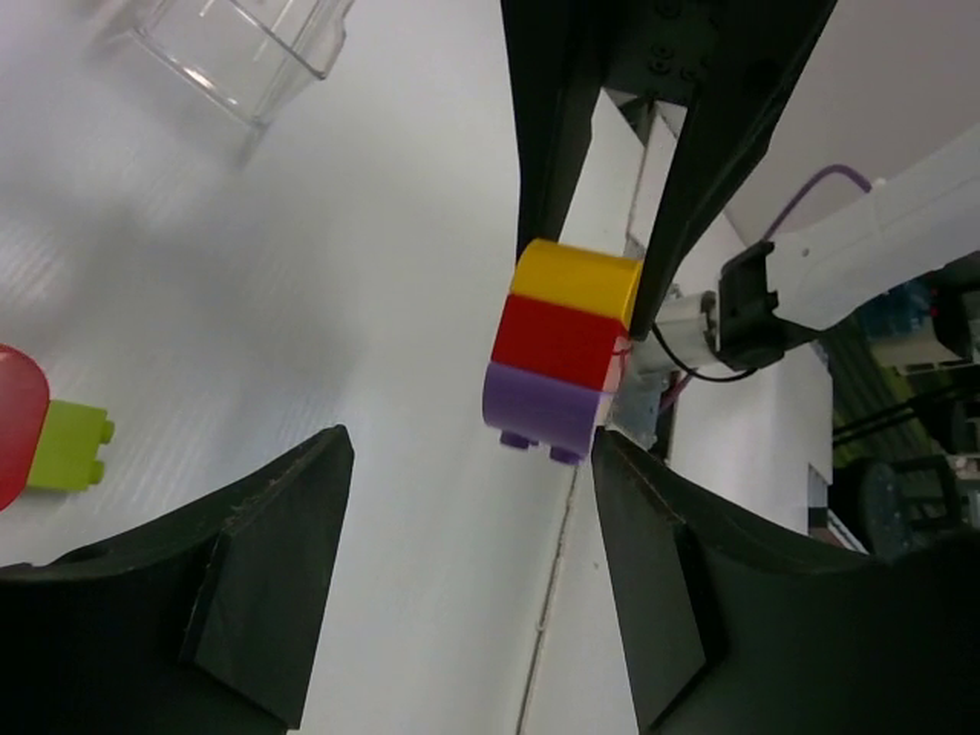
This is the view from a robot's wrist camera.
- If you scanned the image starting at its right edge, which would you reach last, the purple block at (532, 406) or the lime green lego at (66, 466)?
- the lime green lego
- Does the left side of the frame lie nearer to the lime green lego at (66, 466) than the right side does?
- yes
